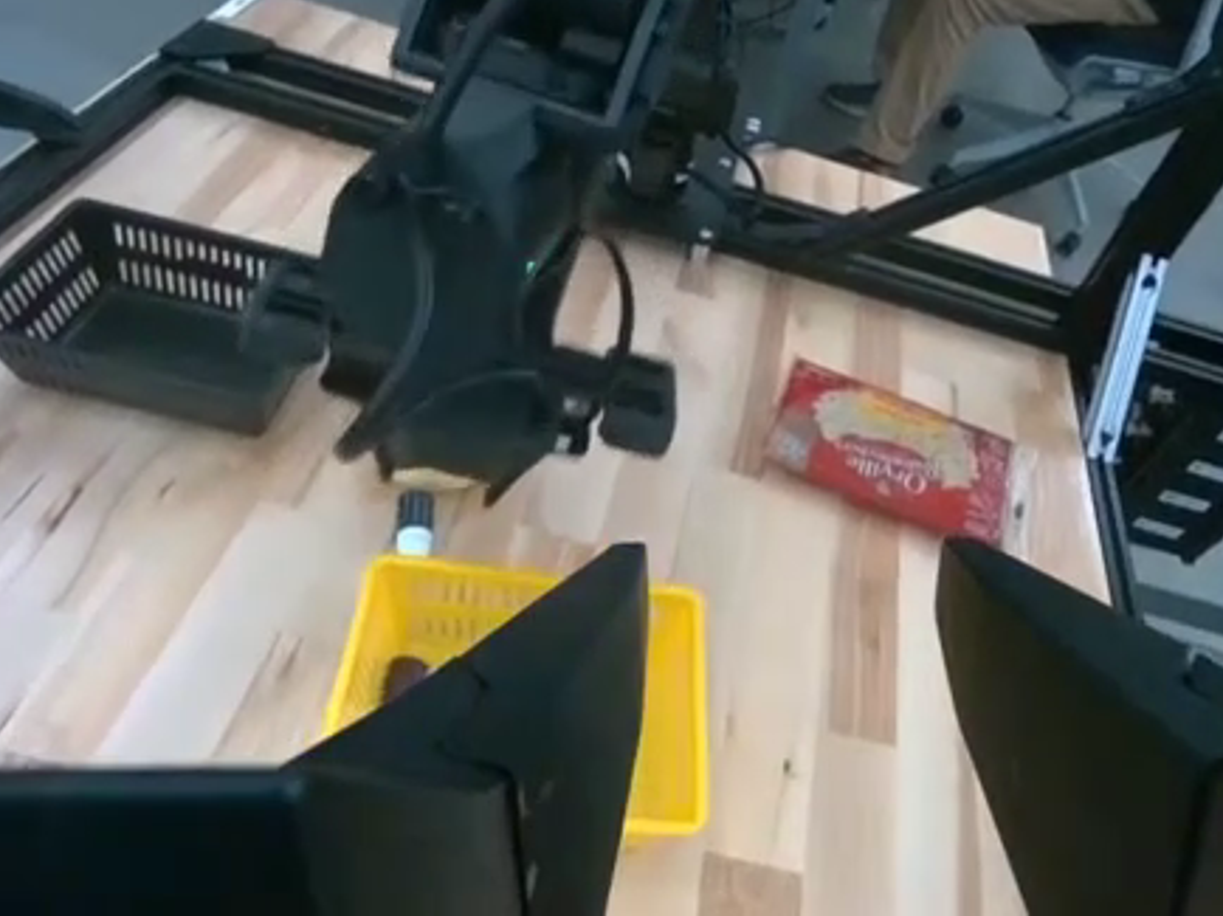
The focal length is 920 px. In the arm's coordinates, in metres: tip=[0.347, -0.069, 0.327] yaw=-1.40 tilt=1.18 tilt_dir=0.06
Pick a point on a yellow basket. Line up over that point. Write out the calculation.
Yellow basket: at (438, 604)
Where the gripper would land: below the image
Error right in the image ≈ -0.076 m
Error up in the image ≈ 0.187 m
Image right, in the arm's axes = (cos(yaw), sin(yaw)) = (cos(-1.40), sin(-1.40)) = (0.170, -0.985)
Image up, in the arm's axes = (-sin(yaw), cos(yaw)) = (0.985, 0.170)
Move = error right × image right + error up × image up = -0.076 × (0.170, -0.985) + 0.187 × (0.985, 0.170) = (0.171, 0.107) m
Target = tip + move = (0.347, -0.069) + (0.171, 0.107) = (0.518, 0.038) m
Length of the move = √(0.171² + 0.107²) = 0.202 m
Lined up to begin with (within 0.02 m)? 0.202 ≥ 0.02, so no
